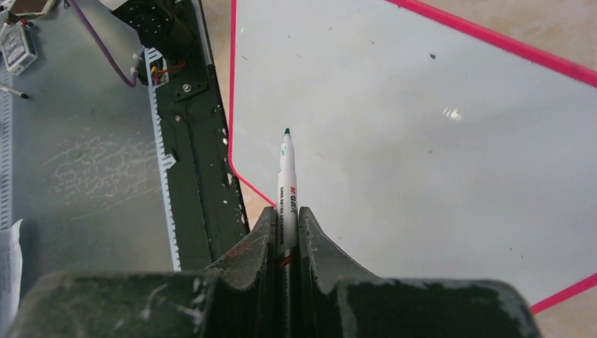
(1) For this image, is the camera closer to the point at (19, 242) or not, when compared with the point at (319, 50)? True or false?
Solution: False
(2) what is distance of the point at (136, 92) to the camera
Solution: 0.553 m
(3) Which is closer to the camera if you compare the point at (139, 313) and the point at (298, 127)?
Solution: The point at (139, 313)
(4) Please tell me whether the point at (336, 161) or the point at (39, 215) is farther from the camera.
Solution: The point at (39, 215)
